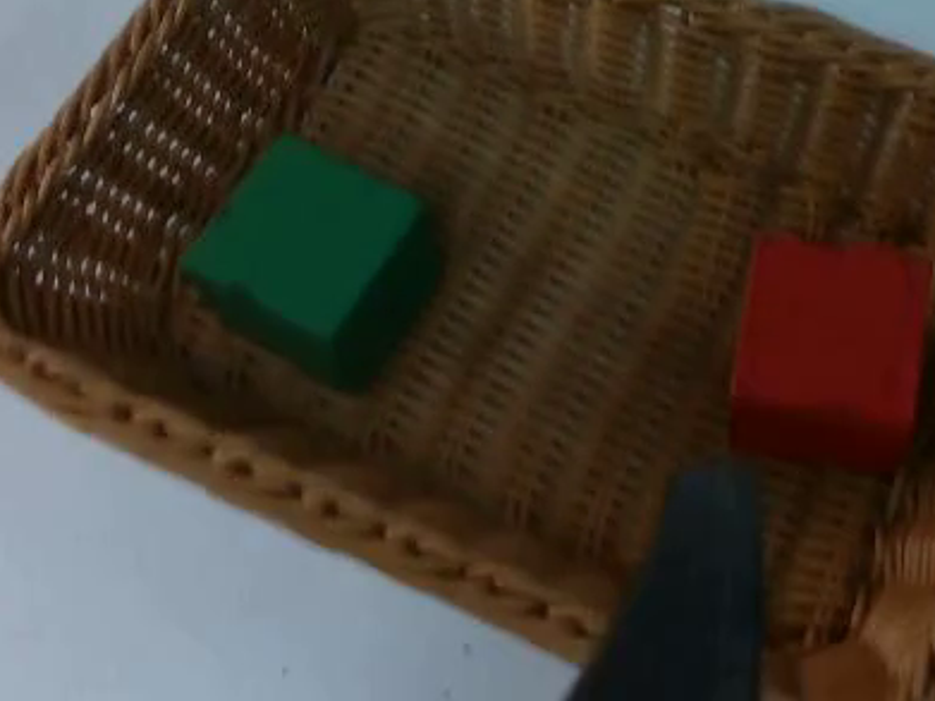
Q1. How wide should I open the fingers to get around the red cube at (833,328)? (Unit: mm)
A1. 47 millimetres

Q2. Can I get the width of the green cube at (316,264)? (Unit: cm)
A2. 6.5 centimetres

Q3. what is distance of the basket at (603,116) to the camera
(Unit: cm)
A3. 47.9 centimetres

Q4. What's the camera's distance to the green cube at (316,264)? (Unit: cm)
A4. 40.3 centimetres

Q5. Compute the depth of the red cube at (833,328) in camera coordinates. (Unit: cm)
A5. 39.0 centimetres

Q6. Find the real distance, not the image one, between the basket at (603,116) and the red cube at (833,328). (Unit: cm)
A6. 12.6 centimetres

